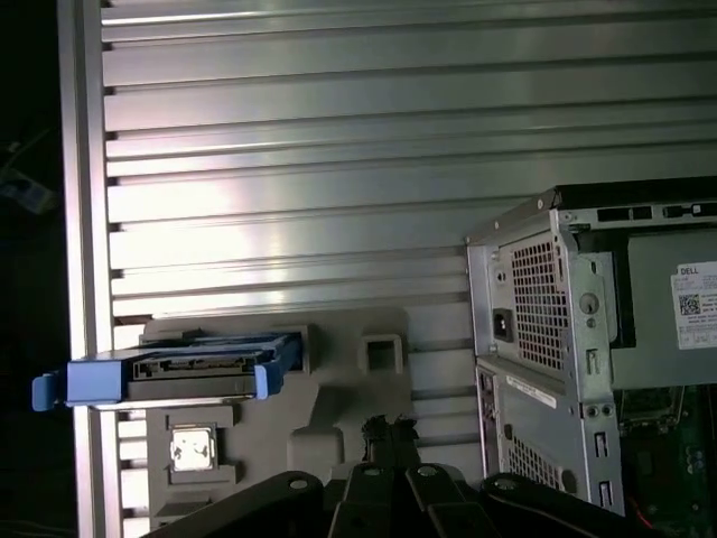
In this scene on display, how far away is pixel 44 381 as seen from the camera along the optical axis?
0.207 meters

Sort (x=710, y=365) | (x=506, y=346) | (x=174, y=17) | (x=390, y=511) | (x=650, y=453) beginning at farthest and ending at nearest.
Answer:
(x=174, y=17), (x=650, y=453), (x=506, y=346), (x=710, y=365), (x=390, y=511)

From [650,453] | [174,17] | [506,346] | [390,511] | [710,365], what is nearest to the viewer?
[390,511]

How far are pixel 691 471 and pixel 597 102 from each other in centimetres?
31.7

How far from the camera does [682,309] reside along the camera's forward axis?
0.719ft

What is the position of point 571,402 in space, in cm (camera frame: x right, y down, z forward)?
(10.1, 6.1, 20.8)

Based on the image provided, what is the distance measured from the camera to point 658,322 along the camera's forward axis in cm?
21.9

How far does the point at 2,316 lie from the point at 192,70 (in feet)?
3.754

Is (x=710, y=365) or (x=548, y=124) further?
(x=548, y=124)

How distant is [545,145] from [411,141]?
0.117 metres

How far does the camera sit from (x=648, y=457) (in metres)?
0.353

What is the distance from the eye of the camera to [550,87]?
0.386 m

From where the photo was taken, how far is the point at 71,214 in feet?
1.220

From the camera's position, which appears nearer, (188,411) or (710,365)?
(710,365)

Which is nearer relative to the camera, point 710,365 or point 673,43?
point 710,365

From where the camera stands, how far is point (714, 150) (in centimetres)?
38.7

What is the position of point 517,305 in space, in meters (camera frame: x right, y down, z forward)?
(0.110, 0.021, 0.307)

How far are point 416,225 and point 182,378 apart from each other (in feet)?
0.755

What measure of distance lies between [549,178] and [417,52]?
160 millimetres

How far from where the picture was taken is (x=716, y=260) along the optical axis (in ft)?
0.724

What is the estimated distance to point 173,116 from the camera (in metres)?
0.379

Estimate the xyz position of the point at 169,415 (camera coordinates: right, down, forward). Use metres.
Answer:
(-0.150, 0.112, 0.350)

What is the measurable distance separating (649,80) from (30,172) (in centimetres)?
139.1
